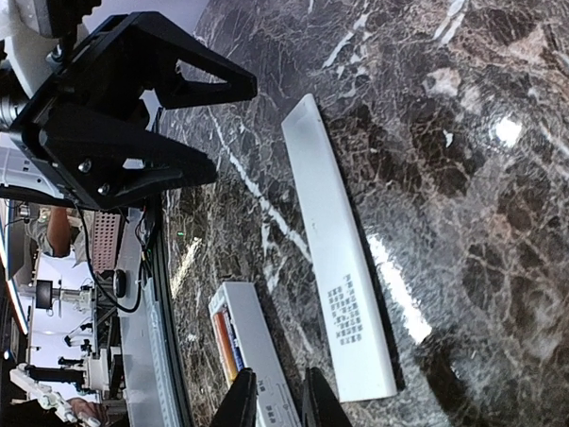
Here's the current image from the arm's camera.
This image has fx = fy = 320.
Camera distance of the spot at pixel (56, 127)?
It's 110mm away.
From the camera's point of view, is the spot at pixel (492, 42) more than 38mm away? True or false?
True
Given the spot at pixel (52, 264) and the spot at pixel (478, 292), return the one farther from the camera.
That's the spot at pixel (52, 264).
How far apart, point to point, are the spot at pixel (56, 127) and the spot at pixel (510, 384)?
My estimate is 190mm.
Depth reading at the spot at pixel (265, 147)?
About 208mm.
